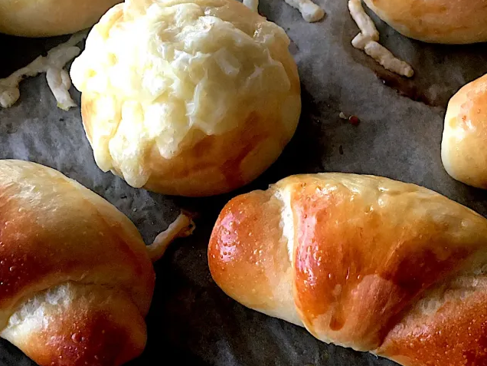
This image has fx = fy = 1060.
the cheese-topped bun near [186, 91] z-depth:
37 centimeters
